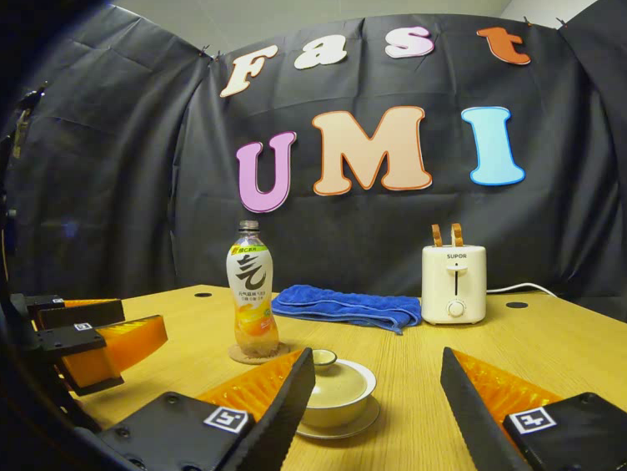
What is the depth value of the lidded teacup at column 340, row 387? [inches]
7.2
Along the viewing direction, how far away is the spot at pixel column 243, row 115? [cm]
107.3
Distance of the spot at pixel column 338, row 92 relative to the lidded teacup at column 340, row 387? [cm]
106.9
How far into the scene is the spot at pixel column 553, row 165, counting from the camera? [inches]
20.9
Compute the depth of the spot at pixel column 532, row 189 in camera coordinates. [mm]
576
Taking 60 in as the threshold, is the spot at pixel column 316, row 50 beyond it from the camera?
No
